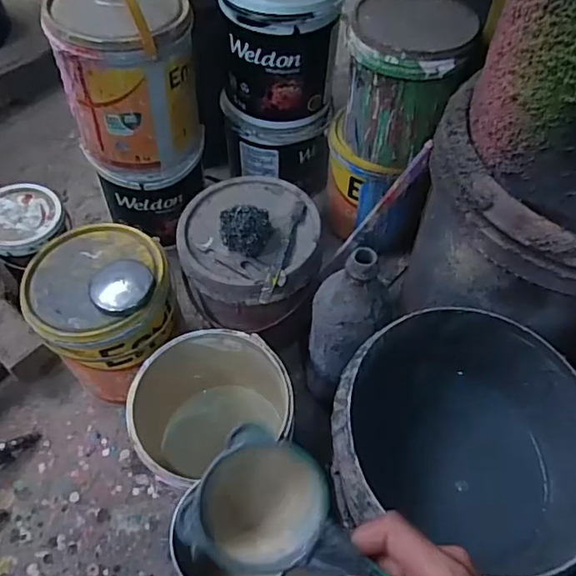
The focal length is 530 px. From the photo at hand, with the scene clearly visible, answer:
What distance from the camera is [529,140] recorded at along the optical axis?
1.484ft

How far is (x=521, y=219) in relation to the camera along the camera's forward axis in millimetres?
492

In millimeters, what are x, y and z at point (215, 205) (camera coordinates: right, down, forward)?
(-100, -114, 736)

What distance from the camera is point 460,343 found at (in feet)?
2.101

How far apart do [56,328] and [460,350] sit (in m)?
0.485

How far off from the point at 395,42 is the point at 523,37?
24.1cm

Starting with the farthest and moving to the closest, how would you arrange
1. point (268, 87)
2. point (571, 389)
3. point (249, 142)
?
point (249, 142), point (268, 87), point (571, 389)

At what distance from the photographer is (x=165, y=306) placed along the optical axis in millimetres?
681

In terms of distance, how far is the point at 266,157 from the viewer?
90.8 cm

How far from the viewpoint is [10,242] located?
31.94 inches

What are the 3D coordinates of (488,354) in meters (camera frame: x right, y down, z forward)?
(0.240, 0.080, 0.628)

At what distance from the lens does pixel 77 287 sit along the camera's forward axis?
2.182 feet

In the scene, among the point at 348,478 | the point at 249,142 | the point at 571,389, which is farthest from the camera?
the point at 249,142

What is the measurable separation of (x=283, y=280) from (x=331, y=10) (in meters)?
0.364

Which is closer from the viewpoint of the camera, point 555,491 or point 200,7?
point 555,491

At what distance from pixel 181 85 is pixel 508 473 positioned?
64.3cm

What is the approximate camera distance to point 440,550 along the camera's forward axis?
27.8 centimetres

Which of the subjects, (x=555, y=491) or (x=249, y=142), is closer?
(x=555, y=491)

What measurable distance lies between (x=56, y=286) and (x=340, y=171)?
450 mm

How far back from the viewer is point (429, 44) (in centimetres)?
62.8

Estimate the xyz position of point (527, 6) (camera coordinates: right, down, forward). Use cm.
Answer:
(18.4, -21.6, 40.7)

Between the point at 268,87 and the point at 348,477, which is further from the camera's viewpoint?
the point at 268,87

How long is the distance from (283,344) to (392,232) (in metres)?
0.271
